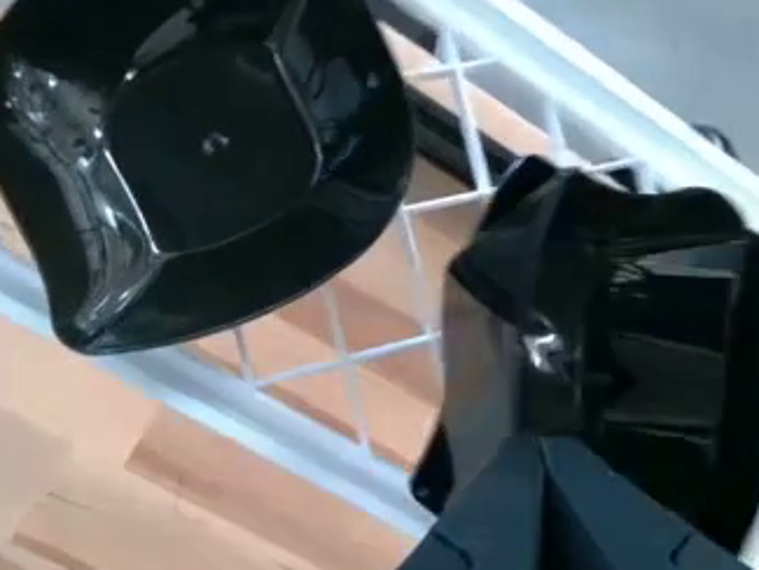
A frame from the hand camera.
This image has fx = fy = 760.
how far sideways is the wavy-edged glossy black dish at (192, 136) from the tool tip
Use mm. 76 mm to the left.
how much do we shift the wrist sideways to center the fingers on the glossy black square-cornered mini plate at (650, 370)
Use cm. 3.1 cm to the right.
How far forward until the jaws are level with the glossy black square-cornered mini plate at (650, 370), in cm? About 6.5 cm.
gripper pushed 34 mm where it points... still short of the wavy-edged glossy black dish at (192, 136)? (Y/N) Y.
